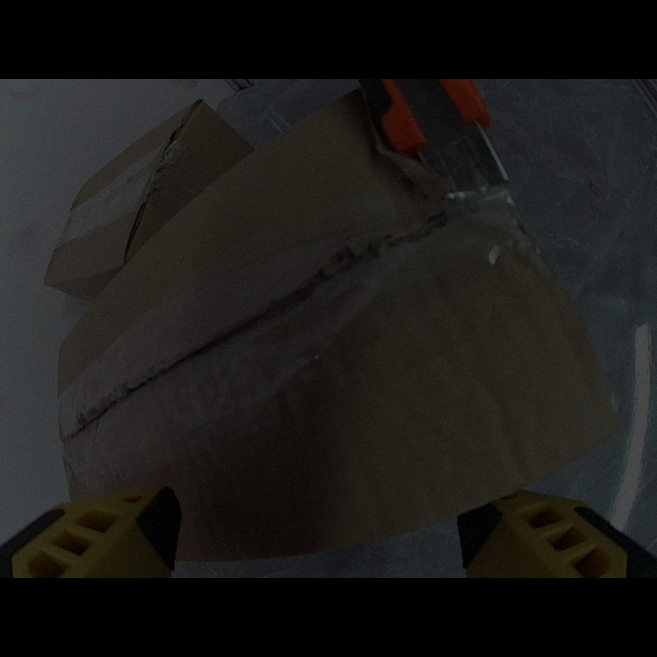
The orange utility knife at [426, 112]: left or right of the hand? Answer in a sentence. The answer is right.
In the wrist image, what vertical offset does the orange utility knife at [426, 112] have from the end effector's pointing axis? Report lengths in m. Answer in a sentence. Jog 0.103 meters up.
